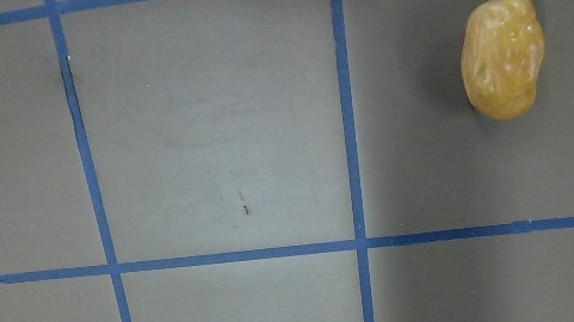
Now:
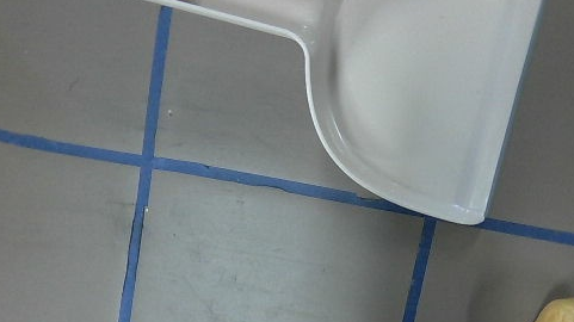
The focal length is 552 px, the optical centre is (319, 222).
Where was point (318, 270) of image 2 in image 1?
[244, 63]
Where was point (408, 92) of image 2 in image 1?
out of view
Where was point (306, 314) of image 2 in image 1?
[248, 110]
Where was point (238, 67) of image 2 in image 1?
out of view
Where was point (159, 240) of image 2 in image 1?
[90, 83]
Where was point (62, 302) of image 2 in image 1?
[28, 170]
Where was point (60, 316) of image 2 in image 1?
[32, 184]
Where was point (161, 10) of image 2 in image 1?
out of view
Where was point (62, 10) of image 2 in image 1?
out of view
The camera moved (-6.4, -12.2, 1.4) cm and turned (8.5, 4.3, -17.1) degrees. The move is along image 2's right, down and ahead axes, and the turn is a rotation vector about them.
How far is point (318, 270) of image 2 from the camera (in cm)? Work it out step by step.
In image 1: (244, 63)
Lens distortion: small
Corrected for the turn = (244, 63) rotated by (-8.5, -4.3, 17.1) degrees = (242, 126)
Parallax in y = 126 - 270 = -144 px
Pixels from centre = 126 - 222 = -96 px
Depth = (focal length * move down - pixels from centre * move ahead) / parallax = (552 * (-12.2) - (-96) * 1.4) / (-144) = (-6734.4 - (-134.4)) / (-144) = -6600 / (-144) = 45.8 cm
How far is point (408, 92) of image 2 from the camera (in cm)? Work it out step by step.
In image 1: out of view, so can't triangulate
Estimated depth ≈ 44.6 cm
